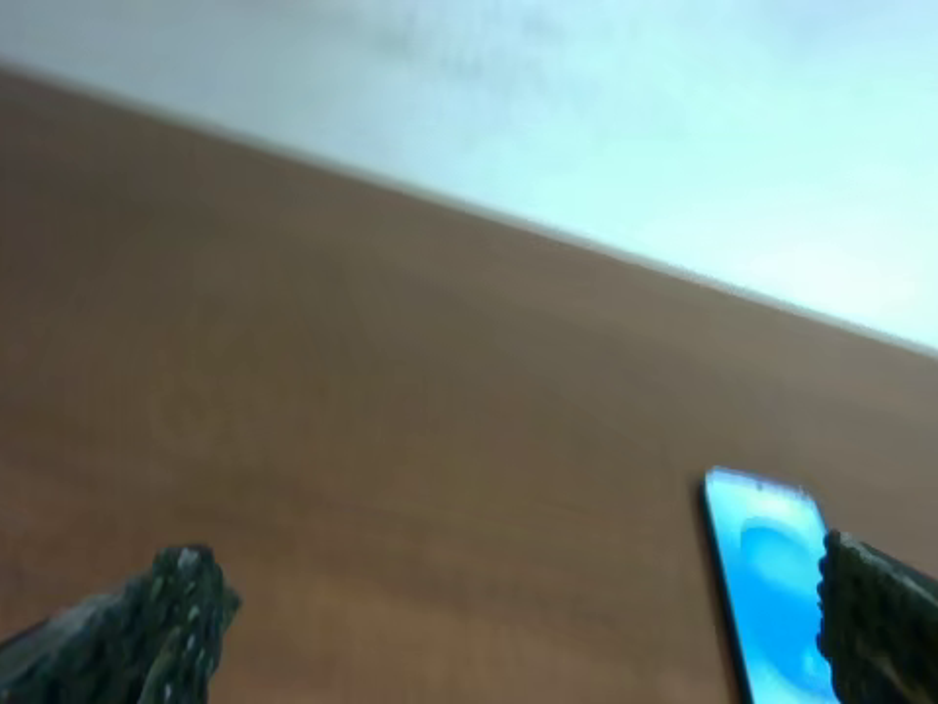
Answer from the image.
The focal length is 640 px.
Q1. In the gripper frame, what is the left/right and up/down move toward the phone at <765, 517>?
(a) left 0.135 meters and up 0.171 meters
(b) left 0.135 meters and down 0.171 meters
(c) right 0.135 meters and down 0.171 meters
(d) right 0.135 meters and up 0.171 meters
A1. c

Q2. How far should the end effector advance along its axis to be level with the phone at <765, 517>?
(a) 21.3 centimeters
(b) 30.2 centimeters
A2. a

